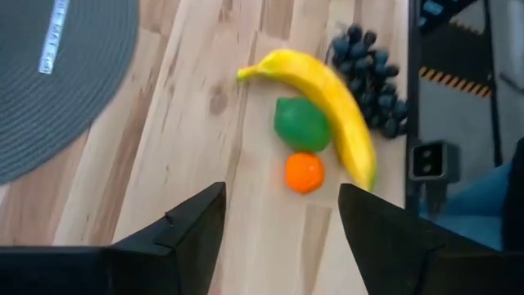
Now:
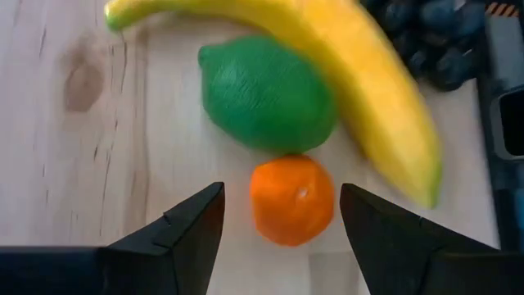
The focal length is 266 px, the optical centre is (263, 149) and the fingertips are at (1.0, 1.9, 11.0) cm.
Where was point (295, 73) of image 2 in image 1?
[316, 117]
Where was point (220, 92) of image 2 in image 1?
[283, 119]
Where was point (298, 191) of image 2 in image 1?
[309, 167]
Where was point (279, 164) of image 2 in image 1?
[302, 155]
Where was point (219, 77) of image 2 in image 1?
[284, 113]
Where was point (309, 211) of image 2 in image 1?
[312, 177]
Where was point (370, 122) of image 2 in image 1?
[345, 144]
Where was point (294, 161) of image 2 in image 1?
[309, 155]
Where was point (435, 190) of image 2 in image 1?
[372, 182]
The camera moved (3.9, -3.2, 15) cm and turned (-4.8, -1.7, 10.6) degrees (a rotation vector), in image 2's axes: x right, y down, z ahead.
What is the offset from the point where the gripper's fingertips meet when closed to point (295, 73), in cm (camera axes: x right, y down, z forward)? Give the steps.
Match in image 1: (316, 117)
Lens distortion: small
Without the rotation = (316, 117) rotated by (4.8, 1.7, -10.6) degrees = (316, 84)
Shift in x = 316 − 295 = 21 px
Pixels from centre = 316 − 263 = 53 px
Depth = (focal length × move right − pixels from centre × move ahead) / shift = (266 × 3.9 − 53 × 15) / 21 = (1037.4 − 795) / 21 = 242.4 / 21 = 11.5 cm
Right of the camera = (x − centre x) × depth / focal length = (295 − 263) × 11.5 / 266 = 1.4 cm
Down from the camera = (y − centre y) × depth / focal length = (73 − 149) × 11.5 / 266 = -3.3 cm
Offset = (right, down, depth) − fingertips = (1.4, -3.3, 11.5) − (1.0, 1.9, 11.0) = (0.4, -5.2, 0.5) cm
Between the fingers? no
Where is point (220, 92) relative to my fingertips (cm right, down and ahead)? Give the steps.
Match in image 1: (283, 119)
Lens distortion: small
Without the rotation = (283, 119) rotated by (4.8, 1.7, -10.6) degrees = (283, 92)
Shift in x = 283 − 220 = 63 px
Pixels from centre = 283 − 263 = 20 px
Depth = (focal length × move right − pixels from centre × move ahead) / shift = (266 × 3.9 − 20 × 15) / 63 = (1037.4 − 300) / 63 = 737.4 / 63 = 11.7 cm
Right of the camera = (x − centre x) × depth / focal length = (220 − 263) × 11.7 / 266 = -1.9 cm
Down from the camera = (y − centre y) × depth / focal length = (92 − 149) × 11.7 / 266 = -2.5 cm
Offset = (right, down, depth) − fingertips = (-1.9, -2.5, 11.7) − (1.0, 1.9, 11.0) = (-2.9, -4.4, 0.7) cm
Between the fingers? no
